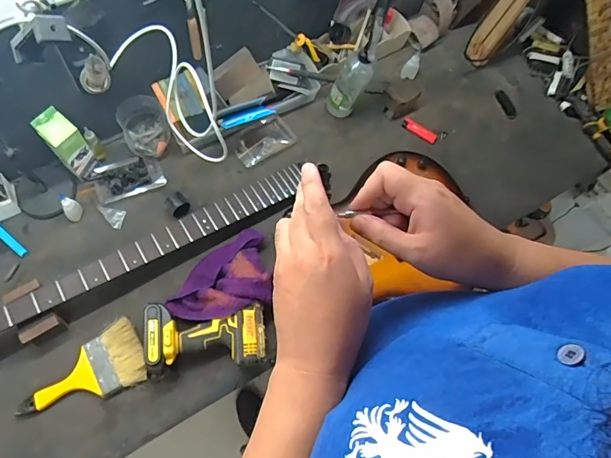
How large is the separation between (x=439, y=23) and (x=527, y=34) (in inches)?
9.47

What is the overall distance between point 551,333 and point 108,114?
81.5 centimetres

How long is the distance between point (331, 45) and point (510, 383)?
90.5 centimetres

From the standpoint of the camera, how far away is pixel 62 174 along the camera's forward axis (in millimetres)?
817

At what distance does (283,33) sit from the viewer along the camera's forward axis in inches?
35.33

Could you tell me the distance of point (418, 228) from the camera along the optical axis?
0.397 meters

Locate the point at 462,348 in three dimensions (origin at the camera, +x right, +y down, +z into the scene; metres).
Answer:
(0.105, 0.082, 0.304)

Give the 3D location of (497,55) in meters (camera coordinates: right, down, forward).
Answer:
(0.468, -0.428, 1.106)

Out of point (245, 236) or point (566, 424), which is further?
point (245, 236)

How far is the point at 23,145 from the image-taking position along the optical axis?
75.7 centimetres

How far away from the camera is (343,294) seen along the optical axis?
13.93 inches

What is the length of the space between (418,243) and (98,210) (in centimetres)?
67.1

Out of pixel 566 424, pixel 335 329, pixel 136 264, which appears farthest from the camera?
pixel 136 264

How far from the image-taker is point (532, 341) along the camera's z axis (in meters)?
0.270

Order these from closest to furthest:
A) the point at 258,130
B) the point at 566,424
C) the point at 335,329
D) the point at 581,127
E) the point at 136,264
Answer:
the point at 566,424 → the point at 335,329 → the point at 136,264 → the point at 258,130 → the point at 581,127

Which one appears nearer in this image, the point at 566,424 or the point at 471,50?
the point at 566,424

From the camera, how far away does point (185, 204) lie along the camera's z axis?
82.0 centimetres

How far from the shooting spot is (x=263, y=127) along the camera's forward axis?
3.131ft

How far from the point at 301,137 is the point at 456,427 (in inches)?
30.59

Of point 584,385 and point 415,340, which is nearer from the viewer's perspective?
point 584,385

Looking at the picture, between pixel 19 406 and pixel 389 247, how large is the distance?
674 millimetres

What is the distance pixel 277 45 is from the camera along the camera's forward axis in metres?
0.927

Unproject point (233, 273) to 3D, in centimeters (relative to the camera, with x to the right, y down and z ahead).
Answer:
(-13.4, 8.1, 76.2)
